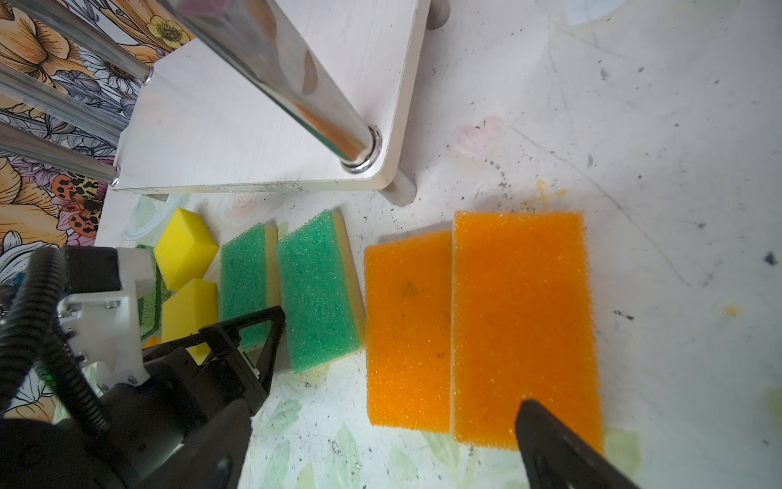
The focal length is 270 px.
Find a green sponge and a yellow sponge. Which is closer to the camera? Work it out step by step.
Green sponge: at (319, 280), depth ≈ 23.0 cm
Yellow sponge: at (185, 250), depth ≈ 33.0 cm
Compare the depths: 23.0 < 33.0
Closer: green sponge
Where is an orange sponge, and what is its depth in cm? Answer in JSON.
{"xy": [522, 343], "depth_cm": 13.9}
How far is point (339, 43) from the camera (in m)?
0.206
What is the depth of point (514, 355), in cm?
13.9
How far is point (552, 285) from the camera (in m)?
0.142
